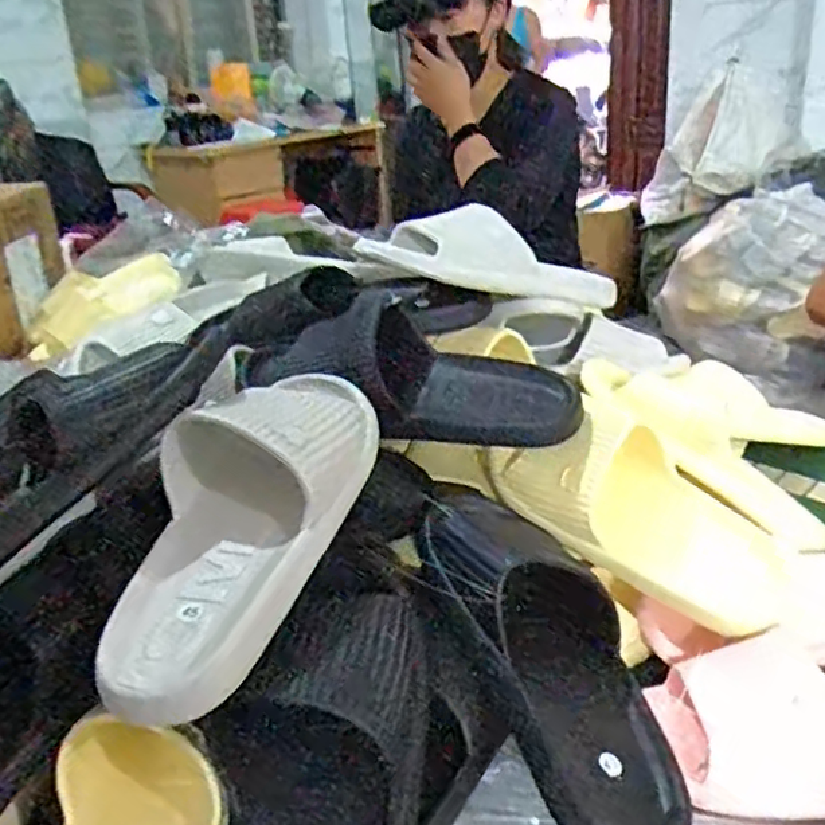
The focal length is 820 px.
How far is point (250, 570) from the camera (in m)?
0.455
